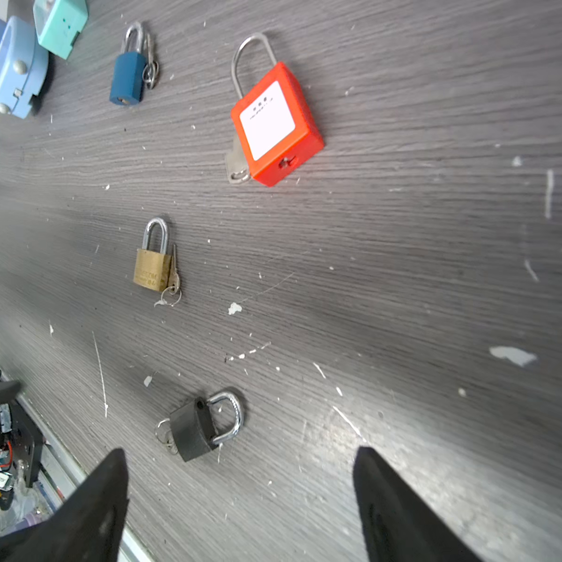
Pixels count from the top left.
<question>Is the statement 'the blue padlock at (136,69) is to the right of the gripper, as the camera sees it' true or false?</question>
<answer>false</answer>
<question>If the image were mistakenly rotated a full 360 degrees, which side of centre would the blue padlock at (136,69) land on, right or left?</question>
<answer>left</answer>
<question>Would pulling the black padlock at (195,439) to the left bring it closer to the centre of the photo?</question>
<answer>no</answer>
<question>After rotating the frame by 180°, which direction from the black padlock at (195,439), left or right, would you look to find the red padlock at (280,137)?</question>
<answer>left</answer>
<question>Assuming the brass padlock at (152,262) and the red padlock at (280,137) were identical in real size, which would cover more pixels, the brass padlock at (152,262) or the red padlock at (280,137)?</question>
<answer>the red padlock</answer>
<question>Would a gripper entering from the left border of the photo reach the brass padlock at (152,262) sooner than one entering from the right border?</question>
<answer>yes</answer>
